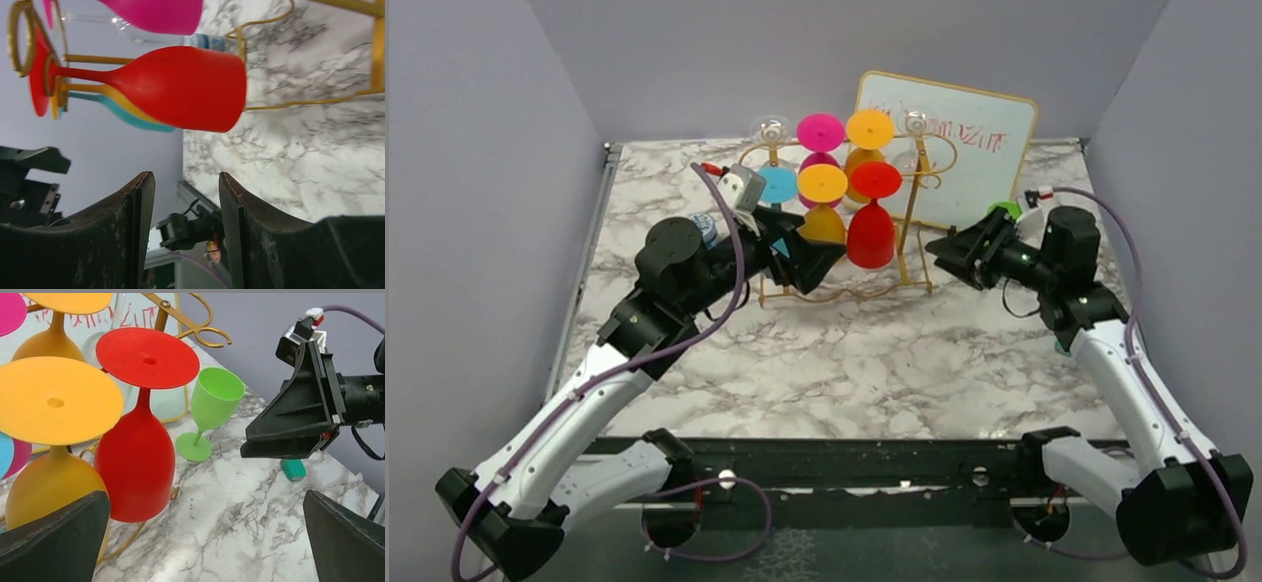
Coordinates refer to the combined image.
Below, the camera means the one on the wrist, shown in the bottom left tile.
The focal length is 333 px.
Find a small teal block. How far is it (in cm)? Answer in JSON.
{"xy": [294, 470], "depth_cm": 70.2}
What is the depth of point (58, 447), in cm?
22.6
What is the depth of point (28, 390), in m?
0.186
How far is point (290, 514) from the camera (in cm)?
64.7
